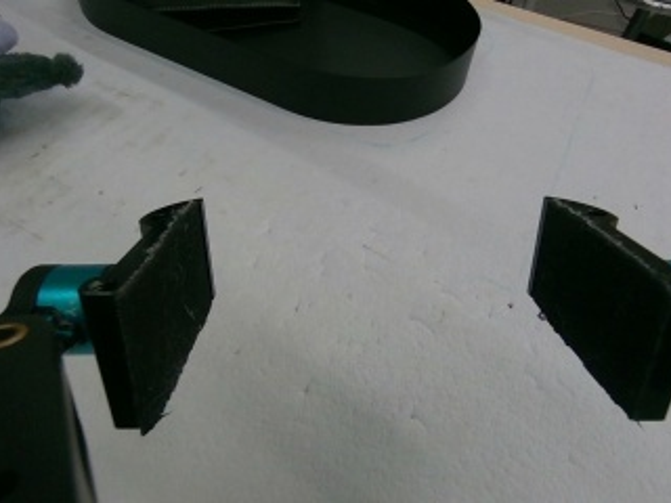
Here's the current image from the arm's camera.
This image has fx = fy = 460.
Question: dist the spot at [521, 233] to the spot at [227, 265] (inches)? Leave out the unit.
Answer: 5.2

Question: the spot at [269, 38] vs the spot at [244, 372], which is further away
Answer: spot at [269, 38]

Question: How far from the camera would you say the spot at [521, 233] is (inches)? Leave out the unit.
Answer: 8.3

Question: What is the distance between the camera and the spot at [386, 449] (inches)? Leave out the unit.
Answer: 5.8

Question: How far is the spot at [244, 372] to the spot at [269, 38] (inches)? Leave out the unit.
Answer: 9.4

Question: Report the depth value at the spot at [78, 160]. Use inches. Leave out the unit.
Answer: 8.8

